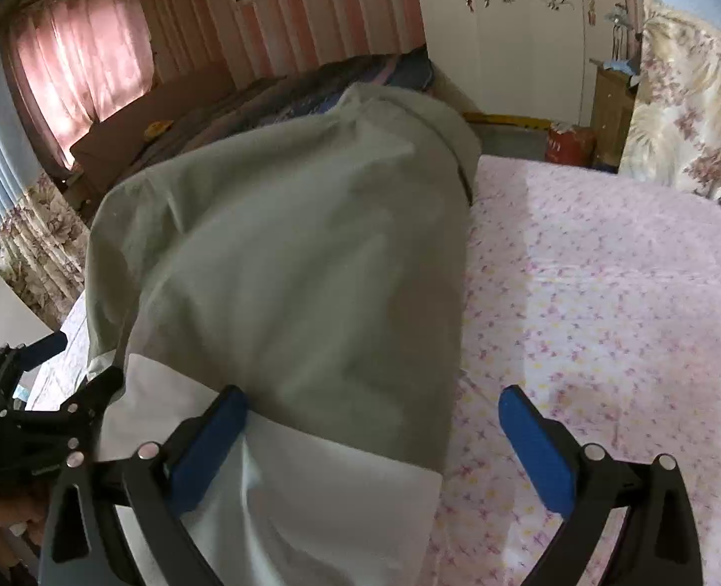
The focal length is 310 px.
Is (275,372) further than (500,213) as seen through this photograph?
No

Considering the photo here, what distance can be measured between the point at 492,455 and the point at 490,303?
0.093 metres

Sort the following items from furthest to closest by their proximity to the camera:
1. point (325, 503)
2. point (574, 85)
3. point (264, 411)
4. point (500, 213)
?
point (574, 85)
point (500, 213)
point (264, 411)
point (325, 503)

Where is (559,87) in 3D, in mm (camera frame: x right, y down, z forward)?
(1450, -1534, 1518)

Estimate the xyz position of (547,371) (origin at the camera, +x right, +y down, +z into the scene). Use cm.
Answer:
(10.2, 4.3, 14.1)

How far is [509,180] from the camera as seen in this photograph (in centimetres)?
25.5

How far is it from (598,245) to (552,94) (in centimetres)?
237.2

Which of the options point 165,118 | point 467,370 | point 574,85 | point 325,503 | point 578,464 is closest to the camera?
point 578,464

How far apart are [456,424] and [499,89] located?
2459mm

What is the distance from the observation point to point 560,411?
125 millimetres

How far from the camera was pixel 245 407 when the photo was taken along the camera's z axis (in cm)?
10.8

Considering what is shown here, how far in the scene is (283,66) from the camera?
8.158 ft

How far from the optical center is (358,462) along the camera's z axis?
0.314 feet

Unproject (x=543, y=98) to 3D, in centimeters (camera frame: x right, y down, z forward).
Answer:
(136.0, -147.1, 165.0)

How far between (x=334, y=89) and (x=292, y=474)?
5.644 feet

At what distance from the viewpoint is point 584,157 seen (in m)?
1.283

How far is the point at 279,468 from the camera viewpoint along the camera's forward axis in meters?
0.096

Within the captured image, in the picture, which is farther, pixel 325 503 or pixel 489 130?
pixel 489 130

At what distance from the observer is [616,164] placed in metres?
1.027

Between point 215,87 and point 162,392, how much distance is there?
11.760 feet

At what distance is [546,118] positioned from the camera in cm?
176.7

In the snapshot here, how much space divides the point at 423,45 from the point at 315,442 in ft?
9.907

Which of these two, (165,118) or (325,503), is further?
(165,118)
